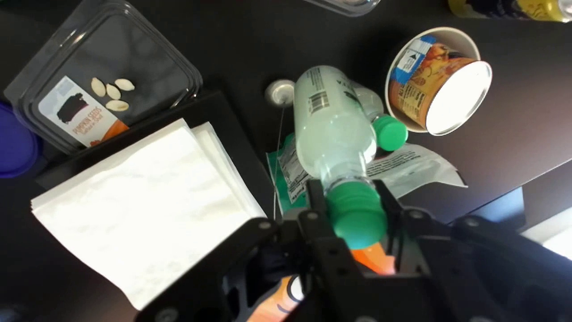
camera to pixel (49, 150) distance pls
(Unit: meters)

I'd estimate 0.369 m.

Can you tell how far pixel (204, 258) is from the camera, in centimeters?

10.2 cm, roughly.

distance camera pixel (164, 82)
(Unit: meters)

I'd estimate 0.359 m.

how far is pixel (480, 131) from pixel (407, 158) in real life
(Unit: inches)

Looks like 10.5 in.

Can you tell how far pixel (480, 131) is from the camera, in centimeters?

Maybe 47.9 cm.

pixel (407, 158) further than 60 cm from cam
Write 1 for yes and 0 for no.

0

